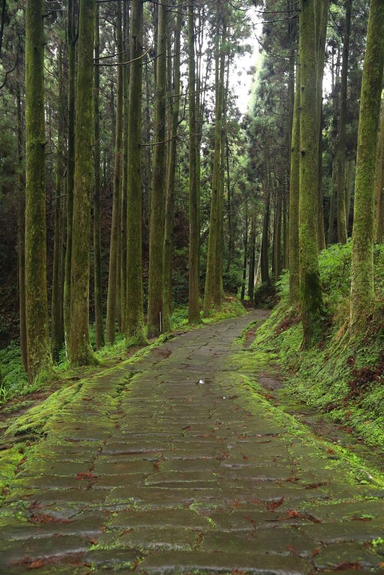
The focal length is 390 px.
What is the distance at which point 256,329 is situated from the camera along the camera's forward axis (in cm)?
1538

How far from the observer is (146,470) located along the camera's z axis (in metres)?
3.42

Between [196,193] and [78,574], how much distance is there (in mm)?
16469

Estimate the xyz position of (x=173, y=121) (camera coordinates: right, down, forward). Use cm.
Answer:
(-74, -661, 1548)

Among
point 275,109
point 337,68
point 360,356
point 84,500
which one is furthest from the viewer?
point 275,109

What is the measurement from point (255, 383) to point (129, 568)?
5.39 meters

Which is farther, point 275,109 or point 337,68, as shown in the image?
point 275,109

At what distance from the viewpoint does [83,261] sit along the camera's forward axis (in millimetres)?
8172

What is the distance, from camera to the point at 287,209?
28906mm

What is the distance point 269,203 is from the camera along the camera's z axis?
103 feet

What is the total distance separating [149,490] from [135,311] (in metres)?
8.08

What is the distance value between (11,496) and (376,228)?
14255 millimetres

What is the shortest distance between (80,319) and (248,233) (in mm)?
39254

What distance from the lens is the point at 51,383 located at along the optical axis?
7242mm

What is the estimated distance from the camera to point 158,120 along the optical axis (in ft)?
41.8

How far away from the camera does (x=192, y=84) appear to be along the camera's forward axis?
17.2 metres

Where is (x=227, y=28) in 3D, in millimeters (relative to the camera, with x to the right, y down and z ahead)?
(1867, -13774, 20703)

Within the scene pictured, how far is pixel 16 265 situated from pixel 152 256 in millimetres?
20379

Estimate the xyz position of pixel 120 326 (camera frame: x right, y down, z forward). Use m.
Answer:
(-3.74, 2.03, 20.31)

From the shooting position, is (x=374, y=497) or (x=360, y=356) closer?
(x=374, y=497)

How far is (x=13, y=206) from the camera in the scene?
24859 millimetres

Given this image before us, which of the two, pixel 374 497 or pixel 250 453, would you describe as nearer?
pixel 374 497

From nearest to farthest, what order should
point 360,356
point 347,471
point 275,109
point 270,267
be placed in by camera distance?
point 347,471, point 360,356, point 275,109, point 270,267
